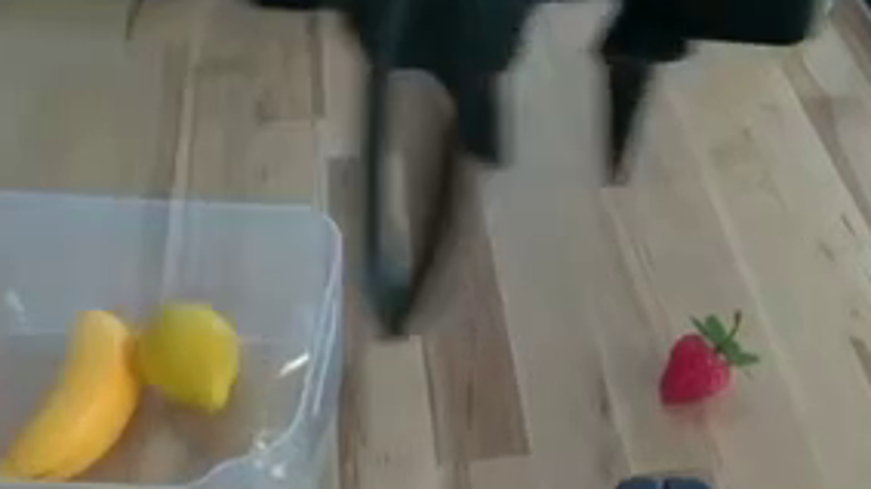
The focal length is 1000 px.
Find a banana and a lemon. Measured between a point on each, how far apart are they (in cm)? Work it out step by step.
Banana: at (87, 407), depth ≈ 43.5 cm
Lemon: at (192, 349), depth ≈ 45.0 cm
Offset in the image plane ≈ 4.8 cm
Depth offset = 45.0 - 43.5 = 1.5 cm
Total distance = √(offset in the image plane² + depth offset²) = √(4.8² + 1.5²) = 5.0 cm
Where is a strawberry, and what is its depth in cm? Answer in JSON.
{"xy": [703, 361], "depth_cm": 48.4}
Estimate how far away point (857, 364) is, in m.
0.520
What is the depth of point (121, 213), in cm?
44.4
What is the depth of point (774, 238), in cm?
57.9
